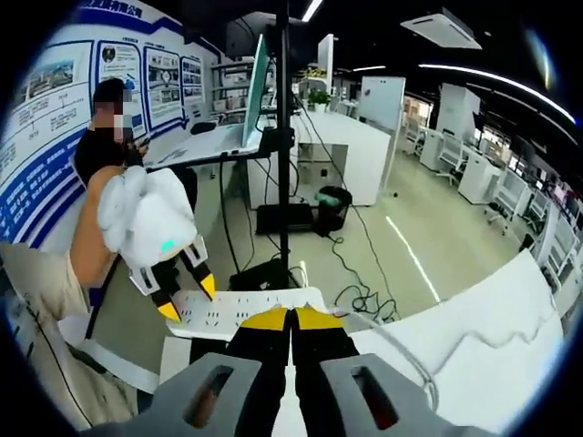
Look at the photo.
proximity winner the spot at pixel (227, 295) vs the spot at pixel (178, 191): spot at pixel (178, 191)
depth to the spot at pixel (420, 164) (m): 3.15
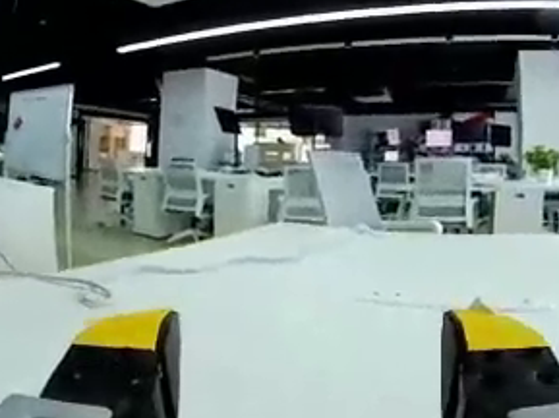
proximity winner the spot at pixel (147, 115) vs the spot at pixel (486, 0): spot at pixel (486, 0)
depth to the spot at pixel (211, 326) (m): 0.49
